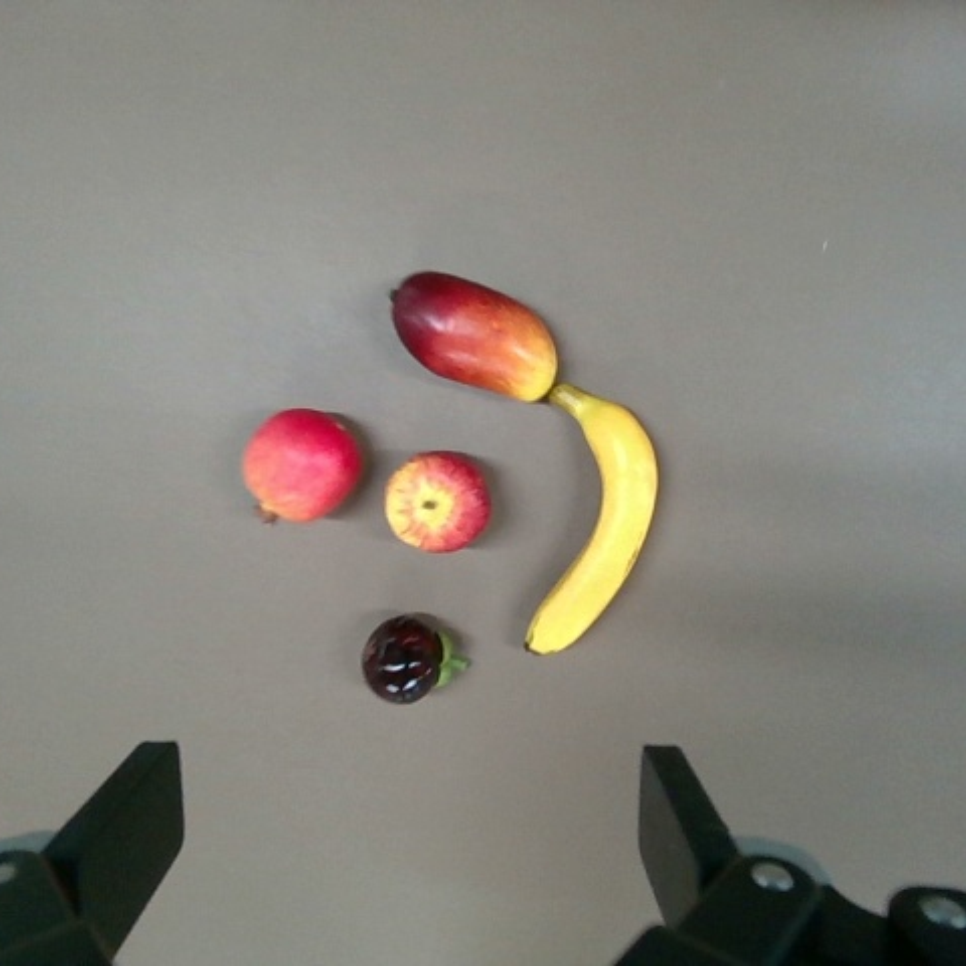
Q: Should the hand be moved left or right to match up with the banana at pixel (612, 514)? Answer in a sentence.
A: To center on the banana at pixel (612, 514), the arm must translate right.
Q: find the forward offset of the banana at pixel (612, 514) from the fingertips along the gripper's axis
Answer in a sentence.
A: The approach-axis offset between the TCP and the banana at pixel (612, 514) is 367 mm.
